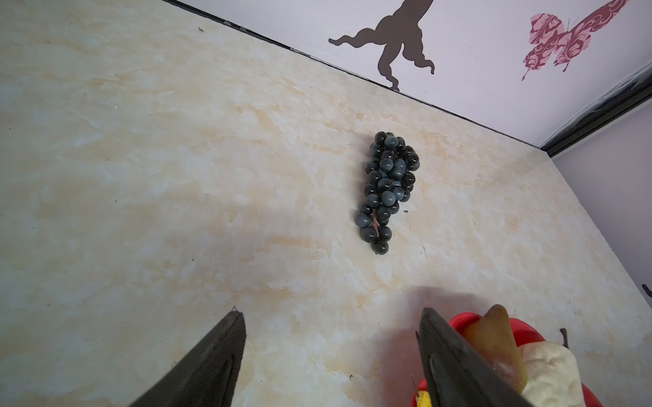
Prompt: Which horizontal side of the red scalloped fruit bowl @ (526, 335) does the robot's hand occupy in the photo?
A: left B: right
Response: A

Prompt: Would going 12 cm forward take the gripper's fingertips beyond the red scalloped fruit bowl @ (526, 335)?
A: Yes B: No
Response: A

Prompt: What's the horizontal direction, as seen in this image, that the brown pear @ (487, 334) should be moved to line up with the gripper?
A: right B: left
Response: B

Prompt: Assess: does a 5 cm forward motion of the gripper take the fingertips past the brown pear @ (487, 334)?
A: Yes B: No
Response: B

